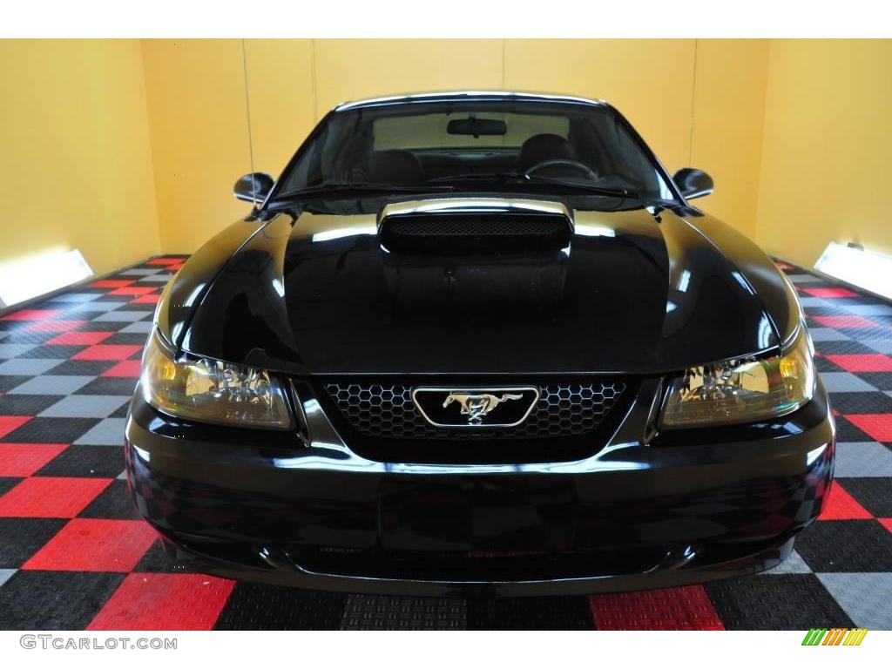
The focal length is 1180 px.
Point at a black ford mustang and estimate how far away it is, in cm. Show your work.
Position in the image: (479, 366)
Edge pixels: (147, 361), (816, 376)
Apparent size = √((816 - 147)² + (376 - 361)²) = 669 px
Actual size ≈ 174.7 cm
Distance from the camera = focal length × actual size / apparent size = 1180 × 174.7 / 669 = 308.1 cm
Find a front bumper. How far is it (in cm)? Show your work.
Position in the image: (484, 505)
Edge pixels: (137, 505), (821, 505)
Apparent size = 821 - 137 = 684 px
Actual size ≈ 175.0 cm
Distance from the camera = focal length × actual size / apparent size = 1180 × 175.0 / 684 = 301.9 cm
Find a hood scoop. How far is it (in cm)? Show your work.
Position in the image: (474, 226)
Edge pixels: (377, 226), (571, 226)
Apparent size = 571 - 377 = 194 px
Actual size ≈ 58.2 cm
Distance from the camera = focal length × actual size / apparent size = 1180 × 58.2 / 194 = 354.0 cm
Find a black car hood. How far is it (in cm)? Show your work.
Position in the image: (480, 302)
Edge pixels: (194, 311), (760, 302)
Apparent size = √((760 - 194)² + (311 - 302)²) = 566 px
Actual size ≈ 153.7 cm
Distance from the camera = focal length × actual size / apparent size = 1180 × 153.7 / 566 = 320.4 cm
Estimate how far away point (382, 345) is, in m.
3.052
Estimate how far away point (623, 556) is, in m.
3.076
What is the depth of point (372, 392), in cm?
302.6
